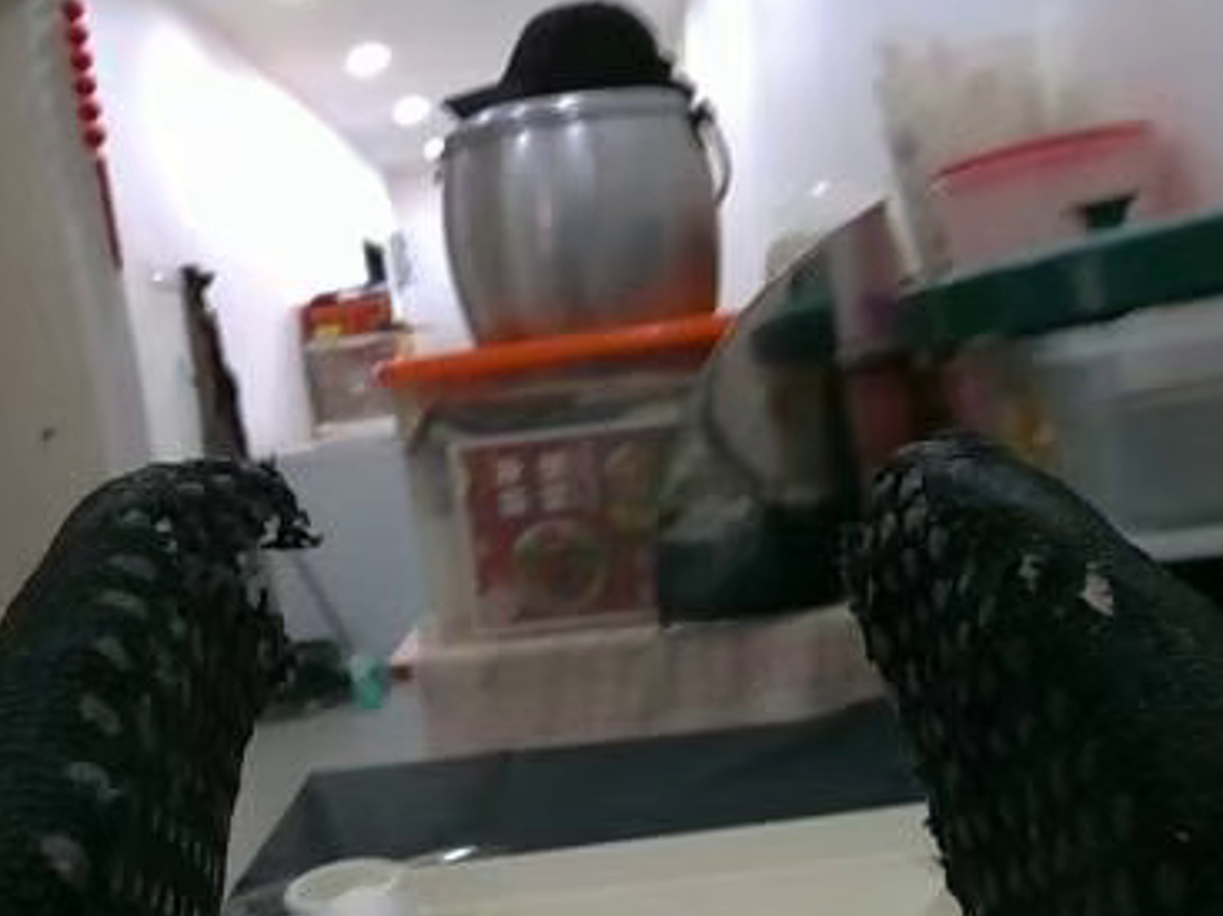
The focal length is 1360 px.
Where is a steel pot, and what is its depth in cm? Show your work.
Location: (583, 198)
Opposite edges: (445, 227), (724, 196)
Span in the image = √((724 − 445)² + (227 − 196)²) = 281 px
Real span ≈ 30.1 cm
Distance from the camera = focal length × real span / span in the image = 1360 × 30.1 / 281 = 145.7 cm
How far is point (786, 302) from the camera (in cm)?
133.3
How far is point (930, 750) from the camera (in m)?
0.09
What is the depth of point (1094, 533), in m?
0.08
